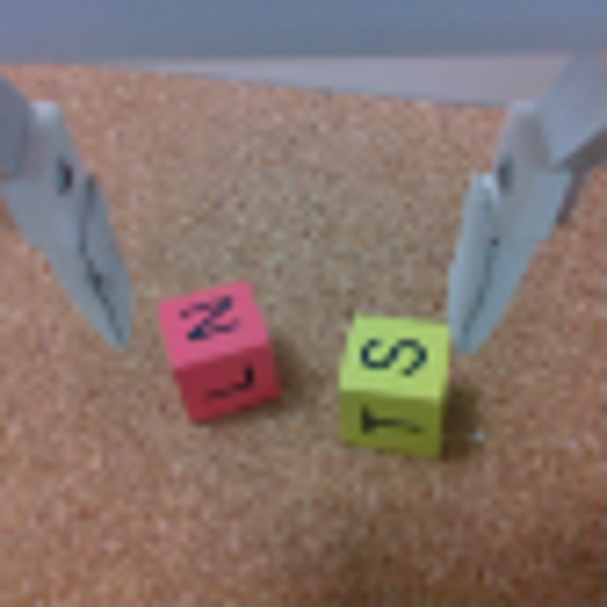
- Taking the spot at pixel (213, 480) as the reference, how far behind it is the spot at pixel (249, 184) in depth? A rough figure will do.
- 11 centimetres
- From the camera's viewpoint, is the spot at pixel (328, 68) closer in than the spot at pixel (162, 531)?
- no
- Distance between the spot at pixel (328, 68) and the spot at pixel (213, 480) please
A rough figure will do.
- 27 centimetres
